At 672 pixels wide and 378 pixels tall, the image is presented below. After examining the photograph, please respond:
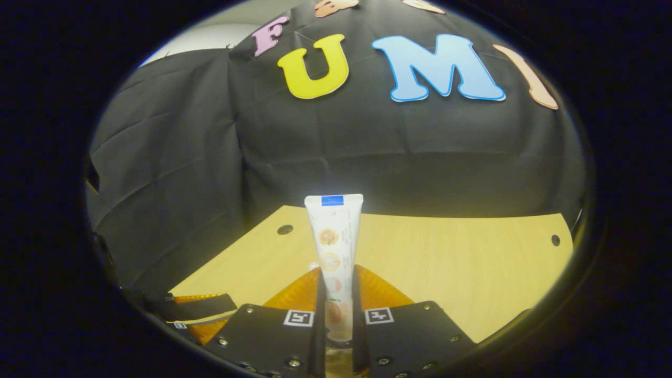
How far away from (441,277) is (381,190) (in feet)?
1.179

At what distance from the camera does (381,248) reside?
1.170 ft

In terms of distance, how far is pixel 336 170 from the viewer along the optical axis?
1.913 ft

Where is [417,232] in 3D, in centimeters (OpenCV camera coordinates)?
(20.0, 11.0, 37.7)

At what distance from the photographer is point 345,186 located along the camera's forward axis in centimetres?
59.1

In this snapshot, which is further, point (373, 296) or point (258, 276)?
point (258, 276)

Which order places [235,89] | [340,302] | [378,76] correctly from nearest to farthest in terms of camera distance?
1. [340,302]
2. [378,76]
3. [235,89]

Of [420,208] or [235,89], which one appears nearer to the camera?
[420,208]

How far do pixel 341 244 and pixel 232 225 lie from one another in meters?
0.925

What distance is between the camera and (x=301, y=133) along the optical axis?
58.6 centimetres

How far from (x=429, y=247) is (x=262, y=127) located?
0.797 meters

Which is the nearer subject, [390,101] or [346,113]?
[390,101]

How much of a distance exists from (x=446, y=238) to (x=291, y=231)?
1.392 ft

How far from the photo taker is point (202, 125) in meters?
0.604

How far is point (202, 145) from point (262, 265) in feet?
2.474

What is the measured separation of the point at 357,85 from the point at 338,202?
1.664ft

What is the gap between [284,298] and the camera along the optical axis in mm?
85

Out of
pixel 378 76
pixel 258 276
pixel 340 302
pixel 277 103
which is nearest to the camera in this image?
pixel 340 302

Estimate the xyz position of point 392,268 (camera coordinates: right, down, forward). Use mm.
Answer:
(110, 166, 292)

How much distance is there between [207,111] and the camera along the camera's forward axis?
60.0 cm

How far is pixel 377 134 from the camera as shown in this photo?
469mm

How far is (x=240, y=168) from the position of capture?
2.676 ft

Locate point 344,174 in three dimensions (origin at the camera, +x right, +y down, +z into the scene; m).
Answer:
(0.026, -0.074, 0.575)
